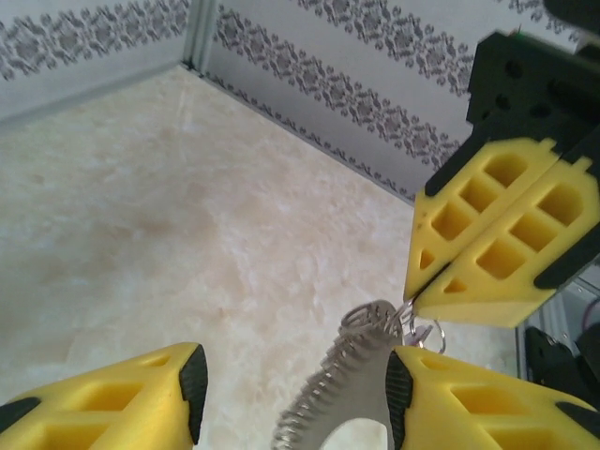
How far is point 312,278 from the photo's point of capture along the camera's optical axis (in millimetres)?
461

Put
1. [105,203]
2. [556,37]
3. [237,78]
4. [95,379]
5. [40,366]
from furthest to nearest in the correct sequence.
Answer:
[237,78] > [556,37] > [105,203] > [40,366] > [95,379]

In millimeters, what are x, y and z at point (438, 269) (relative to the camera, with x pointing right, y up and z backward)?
(47, -13, -119)

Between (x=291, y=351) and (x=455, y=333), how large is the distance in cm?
23.8

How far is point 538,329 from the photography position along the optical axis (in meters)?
0.546

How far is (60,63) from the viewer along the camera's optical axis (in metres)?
0.502

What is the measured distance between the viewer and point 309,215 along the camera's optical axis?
0.538 meters

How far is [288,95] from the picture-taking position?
2.399 ft

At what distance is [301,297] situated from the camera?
43.5cm

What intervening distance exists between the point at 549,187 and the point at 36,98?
1.961 ft

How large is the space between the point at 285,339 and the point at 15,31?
473 millimetres

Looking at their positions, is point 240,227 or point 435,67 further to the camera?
point 435,67

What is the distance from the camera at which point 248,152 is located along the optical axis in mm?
587

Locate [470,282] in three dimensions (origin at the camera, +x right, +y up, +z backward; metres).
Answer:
(0.054, -0.017, -0.113)

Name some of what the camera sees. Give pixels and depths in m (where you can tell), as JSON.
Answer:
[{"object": "keyring", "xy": [349, 371]}, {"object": "worktop", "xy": [187, 234], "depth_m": 0.437}]

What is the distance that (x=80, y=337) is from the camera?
32.1cm

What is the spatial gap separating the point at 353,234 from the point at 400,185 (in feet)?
0.825
